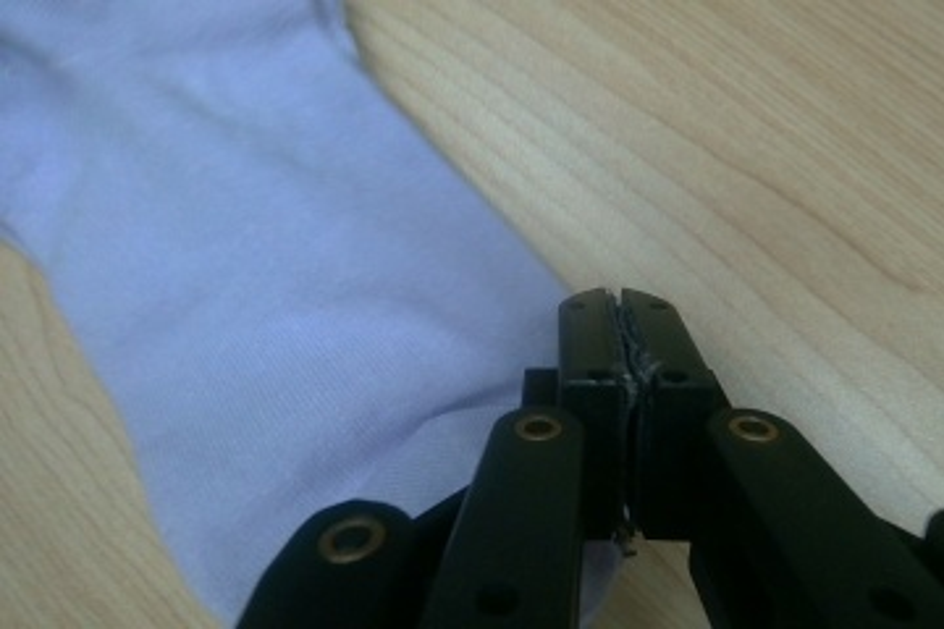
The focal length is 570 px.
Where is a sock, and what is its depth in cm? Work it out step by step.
Location: (247, 263)
Opposite edges: (77, 335), (419, 134)
Size in pixels = sqrt((419 - 77)^2 + (335 - 134)^2) = 397 px
Real size ≈ 8.3 cm
Depth = focal length * real size / size in pixels = 570 * 8.3 / 397 = 11.9 cm
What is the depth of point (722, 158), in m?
0.135
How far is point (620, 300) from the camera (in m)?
0.110
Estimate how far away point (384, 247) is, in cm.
12.3
